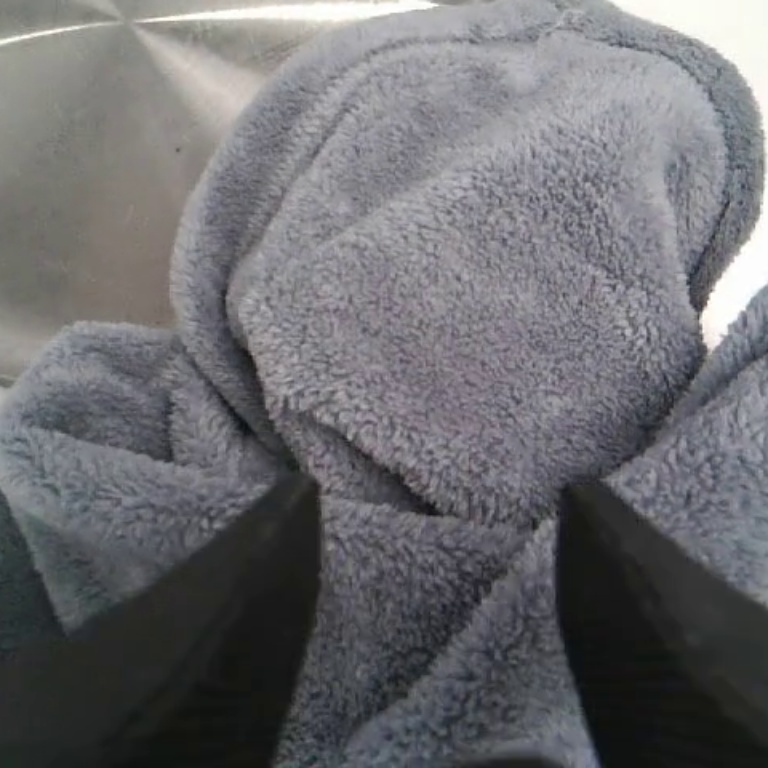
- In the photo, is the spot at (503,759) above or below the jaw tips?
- Below
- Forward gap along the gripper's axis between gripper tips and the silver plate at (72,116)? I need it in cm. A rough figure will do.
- Approximately 18 centimeters
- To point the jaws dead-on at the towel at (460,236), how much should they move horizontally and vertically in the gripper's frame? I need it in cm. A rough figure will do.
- Right 1 centimeter / up 3 centimeters
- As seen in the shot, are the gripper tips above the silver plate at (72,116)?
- No
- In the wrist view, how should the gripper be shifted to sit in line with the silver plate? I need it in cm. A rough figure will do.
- Left 12 centimeters / up 5 centimeters
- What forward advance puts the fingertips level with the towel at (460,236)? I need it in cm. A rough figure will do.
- Approximately 8 centimeters
